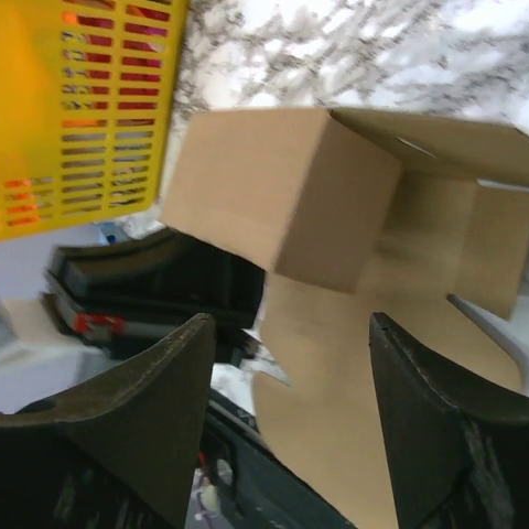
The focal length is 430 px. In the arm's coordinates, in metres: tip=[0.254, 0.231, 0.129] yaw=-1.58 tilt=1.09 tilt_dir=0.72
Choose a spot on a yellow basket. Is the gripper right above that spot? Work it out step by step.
Yellow basket: pixel (64, 82)
Going straight down, the gripper lands at: (473, 282)
Offset right in the image ≈ -0.321 m
Offset up in the image ≈ 0.147 m
Image right, in the arm's axes = (cos(yaw), sin(yaw)) = (cos(-1.58), sin(-1.58)) = (-0.009, -1.000)
Image up, in the arm's axes = (-sin(yaw), cos(yaw)) = (1.000, -0.009)
Move = offset right × image right + offset up × image up = -0.321 × (-0.009, -1.000) + 0.147 × (1.000, -0.009) = (0.150, 0.320) m
Goal = tip + move = (0.254, 0.231) + (0.150, 0.320) = (0.404, 0.551) m
Length of the move = √(0.150² + 0.320²) = 0.353 m
Lined up (within 0.02 m)? 0.353 ≥ 0.02, so no
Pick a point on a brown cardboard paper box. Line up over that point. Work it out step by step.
Brown cardboard paper box: pixel (455, 234)
Going straight down, the gripper lands at: (473, 282)
Offset right in the image ≈ -0.011 m
Offset up in the image ≈ 0.024 m
Image right, in the arm's axes = (cos(yaw), sin(yaw)) = (cos(-1.58), sin(-1.58)) = (-0.009, -1.000)
Image up, in the arm's axes = (-sin(yaw), cos(yaw)) = (1.000, -0.009)
Move = offset right × image right + offset up × image up = -0.011 × (-0.009, -1.000) + 0.024 × (1.000, -0.009) = (0.024, 0.011) m
Goal = tip + move = (0.254, 0.231) + (0.024, 0.011) = (0.278, 0.242) m
Length of the move = √(0.024² + 0.011²) = 0.026 m
Lined up before moving (within 0.02 m)? 0.026 ≥ 0.02, so no
